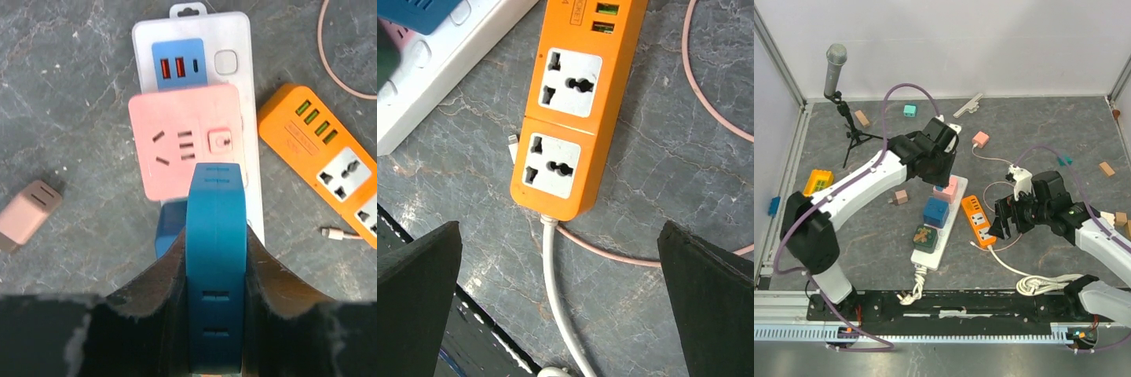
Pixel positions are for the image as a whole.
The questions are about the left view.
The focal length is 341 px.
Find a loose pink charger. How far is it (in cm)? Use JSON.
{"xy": [23, 216], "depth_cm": 23.8}
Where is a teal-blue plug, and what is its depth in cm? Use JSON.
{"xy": [217, 204], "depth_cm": 9.3}
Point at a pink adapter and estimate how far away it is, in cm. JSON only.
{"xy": [185, 141], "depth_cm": 18.5}
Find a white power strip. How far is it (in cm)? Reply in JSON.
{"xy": [228, 47], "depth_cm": 22.7}
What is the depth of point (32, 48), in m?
0.24
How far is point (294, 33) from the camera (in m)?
0.26
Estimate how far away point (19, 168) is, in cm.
26.7
